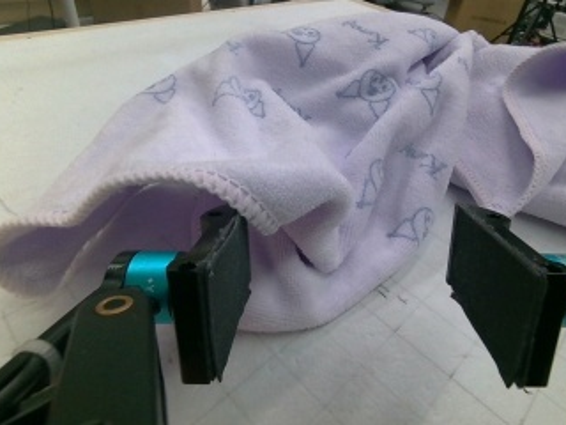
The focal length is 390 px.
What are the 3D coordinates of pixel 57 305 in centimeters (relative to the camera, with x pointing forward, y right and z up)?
(13.6, -7.6, -3.2)

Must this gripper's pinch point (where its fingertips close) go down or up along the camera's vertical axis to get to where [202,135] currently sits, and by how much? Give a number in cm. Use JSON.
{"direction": "up", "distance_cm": 3.3}

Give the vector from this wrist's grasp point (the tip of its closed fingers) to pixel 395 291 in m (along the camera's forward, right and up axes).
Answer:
(0.042, 0.028, -0.025)

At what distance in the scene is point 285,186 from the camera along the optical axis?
102 mm

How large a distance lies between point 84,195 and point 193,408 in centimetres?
6.9

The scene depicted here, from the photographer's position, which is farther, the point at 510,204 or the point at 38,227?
the point at 510,204

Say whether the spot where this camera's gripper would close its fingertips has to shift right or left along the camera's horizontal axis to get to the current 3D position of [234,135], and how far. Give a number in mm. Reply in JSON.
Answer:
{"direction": "left", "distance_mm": 35}

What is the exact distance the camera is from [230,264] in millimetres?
84

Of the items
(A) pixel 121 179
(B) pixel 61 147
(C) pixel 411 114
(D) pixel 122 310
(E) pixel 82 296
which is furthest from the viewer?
(B) pixel 61 147

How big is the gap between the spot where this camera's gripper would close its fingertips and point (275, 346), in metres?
0.049

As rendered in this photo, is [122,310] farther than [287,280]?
No

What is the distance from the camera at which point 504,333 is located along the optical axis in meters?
0.074

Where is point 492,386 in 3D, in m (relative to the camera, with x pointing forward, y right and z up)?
(0.126, 0.072, -0.060)

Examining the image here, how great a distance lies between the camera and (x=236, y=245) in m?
0.088

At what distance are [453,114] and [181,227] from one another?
0.132 meters

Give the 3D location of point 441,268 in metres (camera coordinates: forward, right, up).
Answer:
(0.166, 0.071, -0.025)

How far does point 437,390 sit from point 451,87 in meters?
0.132

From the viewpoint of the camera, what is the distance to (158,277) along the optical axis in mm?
79

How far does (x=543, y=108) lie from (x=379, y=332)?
0.152 meters

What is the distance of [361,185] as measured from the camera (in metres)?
0.157

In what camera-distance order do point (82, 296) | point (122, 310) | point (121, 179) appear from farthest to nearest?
point (82, 296), point (121, 179), point (122, 310)

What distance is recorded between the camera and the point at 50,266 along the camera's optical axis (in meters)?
0.120

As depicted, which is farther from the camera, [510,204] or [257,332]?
[510,204]

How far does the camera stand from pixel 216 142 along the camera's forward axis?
12.8 cm

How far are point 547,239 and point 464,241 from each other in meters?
0.129

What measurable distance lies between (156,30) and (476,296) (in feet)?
1.207

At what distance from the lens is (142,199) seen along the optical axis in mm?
133
